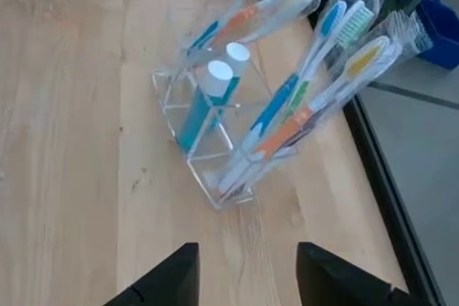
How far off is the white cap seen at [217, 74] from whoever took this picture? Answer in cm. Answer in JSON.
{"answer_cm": 29.0}

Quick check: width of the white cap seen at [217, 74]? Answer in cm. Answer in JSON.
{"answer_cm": 2.2}

